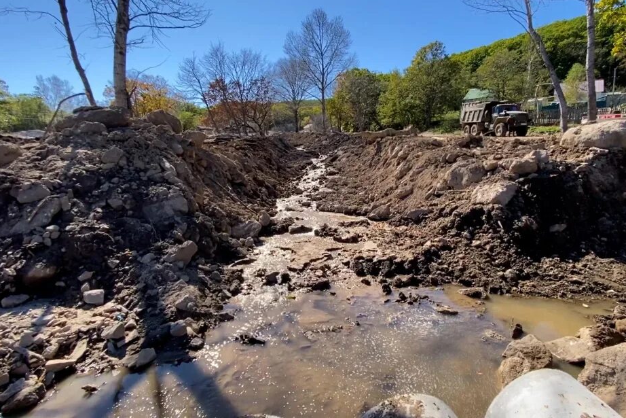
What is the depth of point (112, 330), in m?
3.801
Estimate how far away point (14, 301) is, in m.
4.102
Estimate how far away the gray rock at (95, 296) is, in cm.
426.6
